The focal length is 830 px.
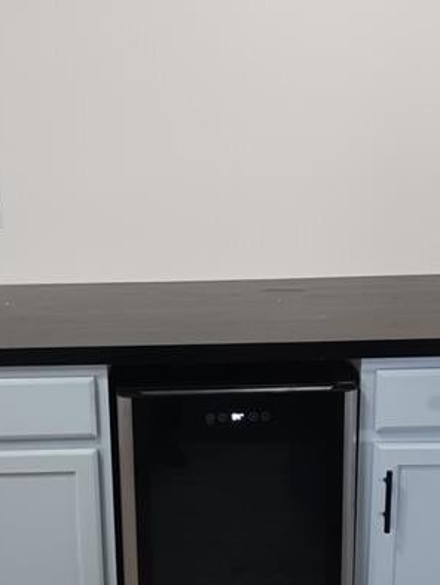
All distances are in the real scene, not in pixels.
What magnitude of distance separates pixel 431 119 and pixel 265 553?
1154 millimetres

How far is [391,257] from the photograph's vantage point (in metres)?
2.19

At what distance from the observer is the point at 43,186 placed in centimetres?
210

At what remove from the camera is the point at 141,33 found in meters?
2.06

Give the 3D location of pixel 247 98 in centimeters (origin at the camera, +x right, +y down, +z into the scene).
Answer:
(6, -47, 210)

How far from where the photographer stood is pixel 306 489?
160 centimetres

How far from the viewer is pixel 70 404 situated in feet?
5.22

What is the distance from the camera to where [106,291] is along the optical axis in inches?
81.1

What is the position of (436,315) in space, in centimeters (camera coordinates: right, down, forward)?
(45, 5, 178)

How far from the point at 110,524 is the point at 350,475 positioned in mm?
489

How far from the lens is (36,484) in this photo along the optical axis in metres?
1.63

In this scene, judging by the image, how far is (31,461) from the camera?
5.28ft

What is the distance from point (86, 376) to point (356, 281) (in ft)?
2.75

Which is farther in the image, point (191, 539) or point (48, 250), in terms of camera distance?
point (48, 250)

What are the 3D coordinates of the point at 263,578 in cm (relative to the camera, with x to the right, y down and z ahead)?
(9, 57, 164)

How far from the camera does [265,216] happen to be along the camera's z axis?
7.05ft

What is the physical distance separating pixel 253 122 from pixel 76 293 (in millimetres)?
608

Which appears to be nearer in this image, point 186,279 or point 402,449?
point 402,449

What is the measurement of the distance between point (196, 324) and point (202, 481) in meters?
0.33

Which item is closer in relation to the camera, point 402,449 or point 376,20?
point 402,449

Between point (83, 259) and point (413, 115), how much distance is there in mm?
895
